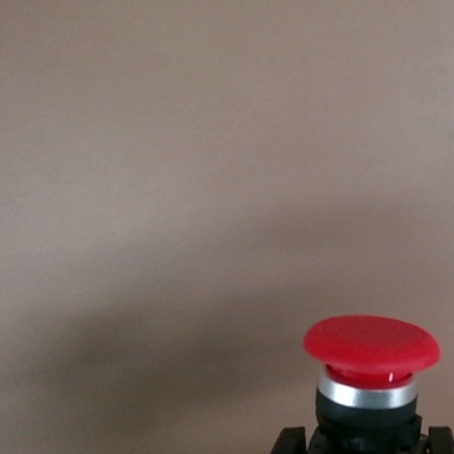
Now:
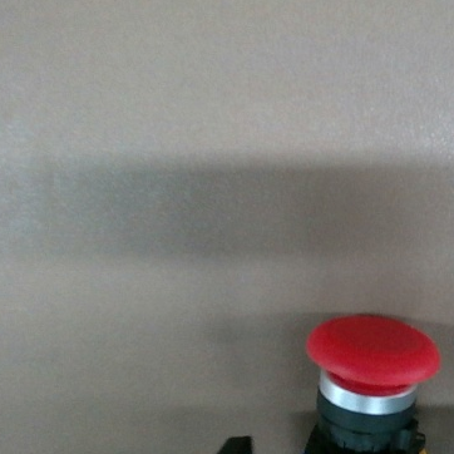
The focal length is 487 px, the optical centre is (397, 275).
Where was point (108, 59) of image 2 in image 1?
out of view
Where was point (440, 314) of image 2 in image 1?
out of view
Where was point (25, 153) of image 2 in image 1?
[453, 87]
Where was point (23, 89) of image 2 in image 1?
[451, 61]
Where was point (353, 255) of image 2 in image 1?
out of view
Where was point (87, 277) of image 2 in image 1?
out of view
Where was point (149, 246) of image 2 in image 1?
out of view
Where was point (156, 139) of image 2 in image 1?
out of view
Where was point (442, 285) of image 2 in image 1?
out of view
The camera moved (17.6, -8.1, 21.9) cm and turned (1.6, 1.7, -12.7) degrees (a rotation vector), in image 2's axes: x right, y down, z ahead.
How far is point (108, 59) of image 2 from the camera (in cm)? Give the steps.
In image 1: out of view, so can't triangulate
Depth by eye ≈ 14.4 cm
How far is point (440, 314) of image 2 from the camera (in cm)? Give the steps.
In image 1: out of view, so can't triangulate
Depth by eye ≈ 15.7 cm
